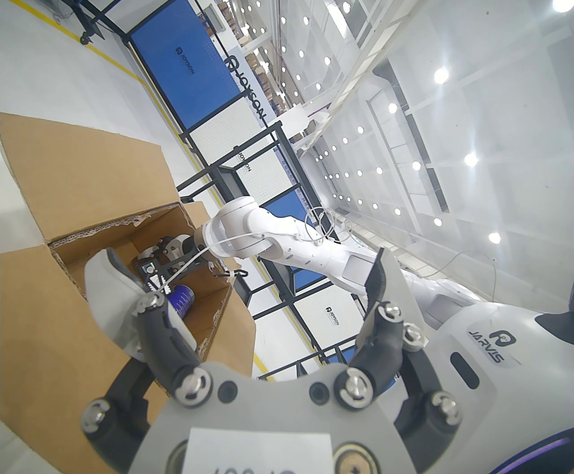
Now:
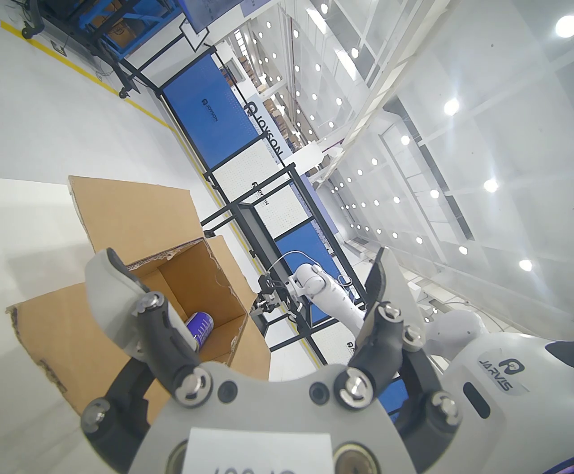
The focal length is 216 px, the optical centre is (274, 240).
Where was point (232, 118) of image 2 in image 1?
[211, 72]
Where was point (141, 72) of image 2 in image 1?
[106, 14]
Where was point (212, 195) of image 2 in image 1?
[190, 158]
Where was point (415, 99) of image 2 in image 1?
[406, 64]
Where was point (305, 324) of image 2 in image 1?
[288, 292]
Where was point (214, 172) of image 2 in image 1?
[191, 133]
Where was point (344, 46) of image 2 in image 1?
[335, 0]
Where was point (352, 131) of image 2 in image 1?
[340, 95]
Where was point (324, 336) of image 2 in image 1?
[307, 305]
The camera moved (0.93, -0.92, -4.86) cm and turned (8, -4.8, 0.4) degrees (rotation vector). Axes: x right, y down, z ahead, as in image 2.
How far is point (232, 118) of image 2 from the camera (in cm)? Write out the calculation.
Same point in image 1: (211, 72)
Lens distortion: too large to triangulate
Estimated depth ≈ 304.0 cm
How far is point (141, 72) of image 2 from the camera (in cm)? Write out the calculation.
Same point in image 1: (106, 14)
Lens distortion: too large to triangulate
Estimated depth ≈ 277.2 cm
